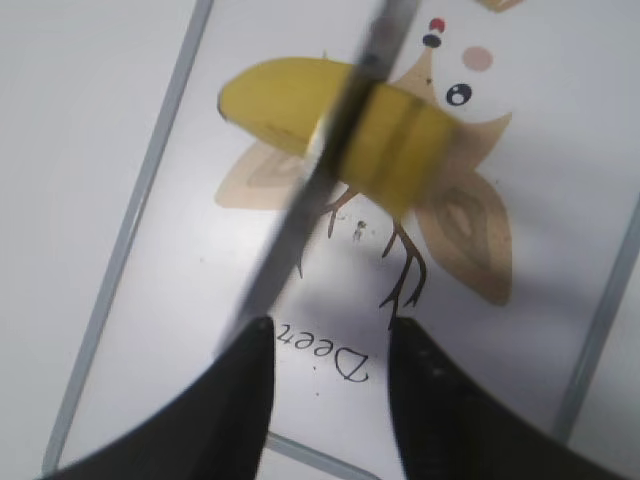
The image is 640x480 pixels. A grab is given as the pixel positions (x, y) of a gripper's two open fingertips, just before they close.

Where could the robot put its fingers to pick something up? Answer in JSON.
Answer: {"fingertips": [[292, 183], [366, 55]]}

